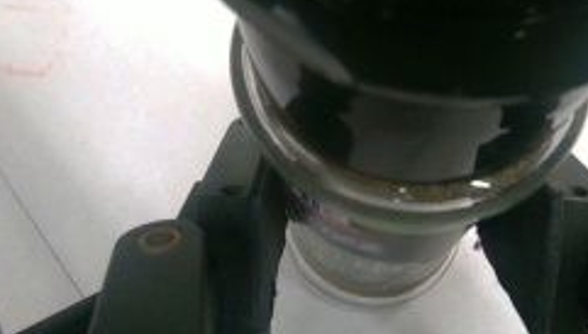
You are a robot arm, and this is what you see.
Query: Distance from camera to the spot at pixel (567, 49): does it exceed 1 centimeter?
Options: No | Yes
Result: Yes
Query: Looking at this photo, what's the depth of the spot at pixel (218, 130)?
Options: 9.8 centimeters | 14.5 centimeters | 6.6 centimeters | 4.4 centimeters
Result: 14.5 centimeters
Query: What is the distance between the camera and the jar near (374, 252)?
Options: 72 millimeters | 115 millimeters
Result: 72 millimeters
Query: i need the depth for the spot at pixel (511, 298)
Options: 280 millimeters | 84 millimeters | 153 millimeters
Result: 84 millimeters
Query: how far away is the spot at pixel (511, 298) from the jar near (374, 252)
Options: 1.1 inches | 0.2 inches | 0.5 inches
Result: 1.1 inches
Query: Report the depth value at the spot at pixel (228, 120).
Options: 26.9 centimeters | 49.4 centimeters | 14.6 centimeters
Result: 14.6 centimeters
